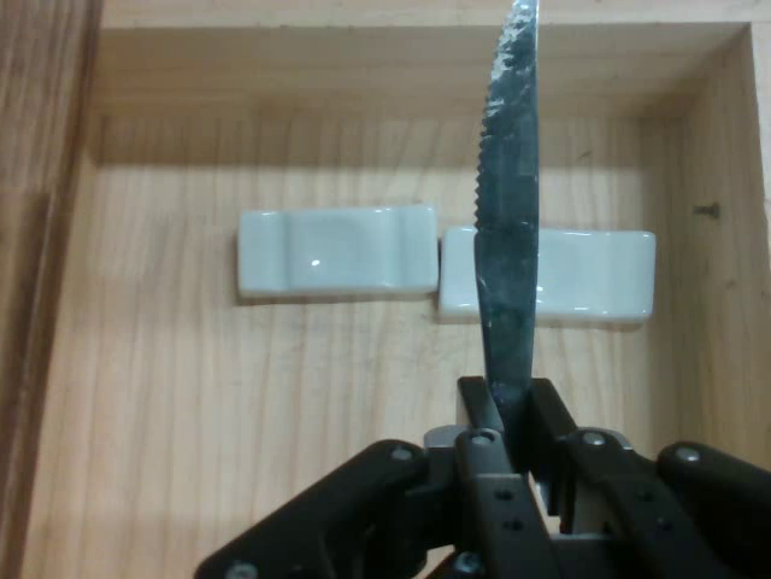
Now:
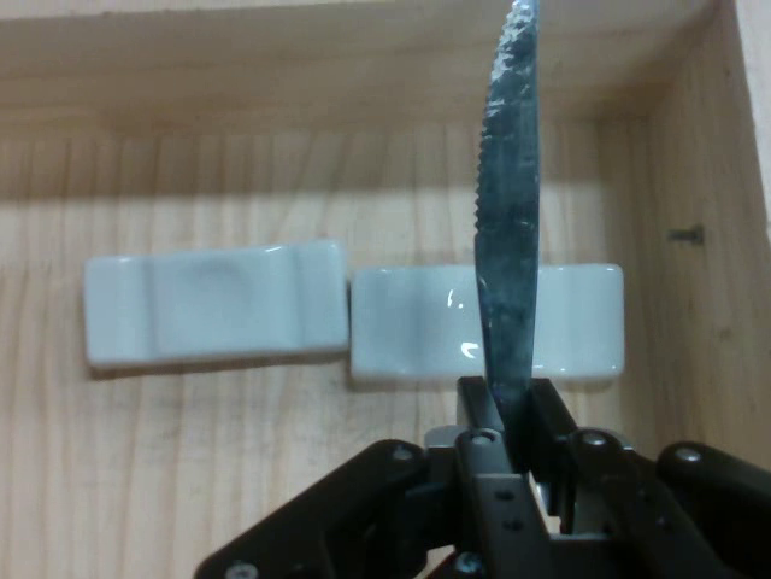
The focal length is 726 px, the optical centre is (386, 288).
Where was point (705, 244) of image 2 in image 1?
[720, 218]
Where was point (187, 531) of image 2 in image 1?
[309, 421]
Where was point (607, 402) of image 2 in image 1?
[637, 340]
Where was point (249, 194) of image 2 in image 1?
[360, 167]
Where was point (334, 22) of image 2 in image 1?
[446, 39]
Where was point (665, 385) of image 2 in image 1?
[683, 329]
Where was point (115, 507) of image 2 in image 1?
[254, 401]
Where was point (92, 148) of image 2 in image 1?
[237, 127]
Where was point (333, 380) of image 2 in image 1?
[422, 314]
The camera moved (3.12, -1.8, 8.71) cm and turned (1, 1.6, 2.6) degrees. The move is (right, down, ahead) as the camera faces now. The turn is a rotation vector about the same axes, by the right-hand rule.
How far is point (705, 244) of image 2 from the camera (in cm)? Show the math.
Match in image 1: (720, 218)
Lens distortion: small
Without the rotation = (720, 218) rotated by (-1, -1.6, -2.6) degrees = (692, 217)
Parallax in y = 217 − 244 = -27 px
Pixels from centre = 217 − 288 = -71 px
Depth = (focal length × move down − pixels from centre × move ahead) / parallax = (726 × (-1.8) − (-71) × 8.71) / (-27) = (-1306.8 − (-618.41)) / (-27) = -688.39 / (-27) = 25.5 cm
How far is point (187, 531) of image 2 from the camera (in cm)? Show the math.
Match in image 1: (309, 421)
Lens distortion: small
Without the rotation = (309, 421) rotated by (-1, -1.6, -2.6) degrees = (295, 438)
Parallax in x = 295 − 187 = 108 px
Pixels from centre = 295 − 386 = -91 px
Depth = (focal length × move right − pixels from centre × move ahead) / parallax = (726 × 3.12 − (-91) × 8.71) / 108 = (2265.12 − (-792.61)) / 108 = 3057.73 / 108 = 28.3 cm
